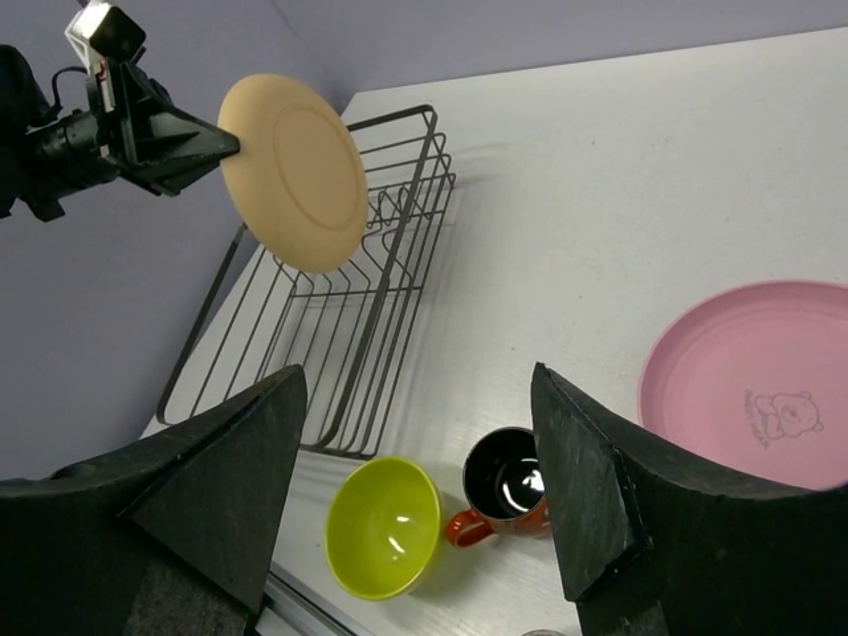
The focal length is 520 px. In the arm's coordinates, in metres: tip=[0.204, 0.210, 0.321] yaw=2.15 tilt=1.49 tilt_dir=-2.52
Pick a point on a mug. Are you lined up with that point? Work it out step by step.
Mug: pixel (501, 477)
Going straight down, the gripper lands at: (639, 556)
Offset right in the picture ≈ -0.094 m
Offset up in the picture ≈ 0.066 m
Picture right, in the arm's axes = (cos(yaw), sin(yaw)) = (cos(2.15), sin(2.15)) = (-0.547, 0.837)
Picture up, in the arm's axes = (-sin(yaw), cos(yaw)) = (-0.837, -0.547)
Move = offset right · picture right + offset up · picture up = -0.094 · (-0.547, 0.837) + 0.066 · (-0.837, -0.547) = (-0.004, -0.115) m
Target = tip + move = (0.204, 0.210) + (-0.004, -0.115) = (0.200, 0.095) m
Distance to move = √((-0.004)² + (-0.115)²) = 0.115 m
Lined up (within 0.02 m)? 0.115 ≥ 0.02, so no
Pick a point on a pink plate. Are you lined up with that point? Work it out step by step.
Pink plate: pixel (743, 387)
Going straight down, the gripper lands at: (639, 556)
Offset right in the picture ≈ 0.102 m
Offset up in the picture ≈ 0.110 m
Picture right, in the arm's axes = (cos(yaw), sin(yaw)) = (cos(2.15), sin(2.15)) = (-0.547, 0.837)
Picture up, in the arm's axes = (-sin(yaw), cos(yaw)) = (-0.837, -0.547)
Move = offset right · picture right + offset up · picture up = 0.102 · (-0.547, 0.837) + 0.110 · (-0.837, -0.547) = (-0.148, 0.025) m
Target = tip + move = (0.204, 0.210) + (-0.148, 0.025) = (0.056, 0.235) m
Distance to move = √((-0.148)² + 0.025²) = 0.150 m
Lined up (within 0.02 m)? 0.150 ≥ 0.02, so no
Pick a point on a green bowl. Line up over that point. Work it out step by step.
Green bowl: pixel (384, 520)
Going straight down, the gripper lands at: (639, 556)
Offset right in the picture ≈ -0.205 m
Offset up in the picture ≈ 0.042 m
Picture right, in the arm's axes = (cos(yaw), sin(yaw)) = (cos(2.15), sin(2.15)) = (-0.547, 0.837)
Picture up, in the arm's axes = (-sin(yaw), cos(yaw)) = (-0.837, -0.547)
Move = offset right · picture right + offset up · picture up = -0.205 · (-0.547, 0.837) + 0.042 · (-0.837, -0.547) = (0.077, -0.195) m
Target = tip + move = (0.204, 0.210) + (0.077, -0.195) = (0.281, 0.015) m
Distance to move = √(0.077² + (-0.195)²) = 0.210 m
Lined up before moving (within 0.02 m)? 0.210 ≥ 0.02, so no
